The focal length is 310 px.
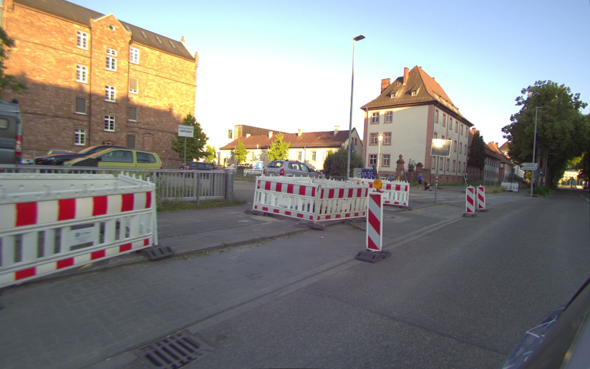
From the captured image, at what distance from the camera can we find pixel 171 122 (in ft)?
152

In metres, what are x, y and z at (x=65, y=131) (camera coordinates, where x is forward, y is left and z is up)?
(37.10, 27.41, 5.83)

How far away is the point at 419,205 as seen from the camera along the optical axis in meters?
14.5

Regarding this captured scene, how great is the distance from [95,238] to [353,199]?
621 centimetres

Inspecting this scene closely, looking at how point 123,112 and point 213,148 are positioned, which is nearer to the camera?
point 123,112

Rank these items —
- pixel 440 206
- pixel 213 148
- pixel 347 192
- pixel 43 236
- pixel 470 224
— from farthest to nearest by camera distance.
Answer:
pixel 213 148 → pixel 440 206 → pixel 470 224 → pixel 347 192 → pixel 43 236

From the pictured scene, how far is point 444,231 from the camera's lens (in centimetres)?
869

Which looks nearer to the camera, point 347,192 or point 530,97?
point 347,192

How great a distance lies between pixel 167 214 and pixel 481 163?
258 ft

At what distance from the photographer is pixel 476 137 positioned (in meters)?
71.0

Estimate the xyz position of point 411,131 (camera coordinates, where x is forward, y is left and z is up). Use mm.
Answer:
(45110, -17725, 7029)

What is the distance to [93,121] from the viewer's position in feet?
127

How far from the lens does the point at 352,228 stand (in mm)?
8419

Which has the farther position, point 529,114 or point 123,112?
point 123,112

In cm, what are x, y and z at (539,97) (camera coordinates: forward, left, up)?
(3578, -2911, 948)

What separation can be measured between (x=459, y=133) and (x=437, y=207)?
45879 millimetres

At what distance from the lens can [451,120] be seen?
163 feet

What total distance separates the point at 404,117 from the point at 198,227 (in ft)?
146

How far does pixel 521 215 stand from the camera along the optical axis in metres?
13.1

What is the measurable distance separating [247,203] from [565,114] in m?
39.6

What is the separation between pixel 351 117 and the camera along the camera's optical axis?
16.1 meters

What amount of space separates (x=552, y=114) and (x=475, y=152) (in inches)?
1612

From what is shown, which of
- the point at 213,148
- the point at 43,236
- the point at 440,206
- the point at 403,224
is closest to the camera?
the point at 43,236
